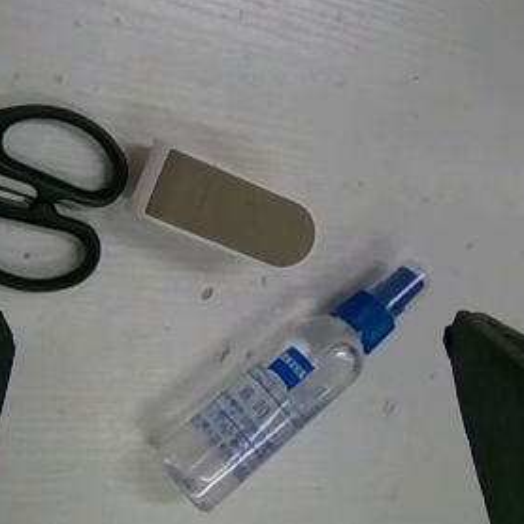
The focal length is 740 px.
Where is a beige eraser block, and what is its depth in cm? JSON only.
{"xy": [191, 196], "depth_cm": 24.8}
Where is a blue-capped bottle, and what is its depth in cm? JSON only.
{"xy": [310, 366], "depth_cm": 28.5}
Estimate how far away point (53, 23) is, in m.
0.249
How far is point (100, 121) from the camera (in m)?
0.262
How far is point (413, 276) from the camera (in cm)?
30.8
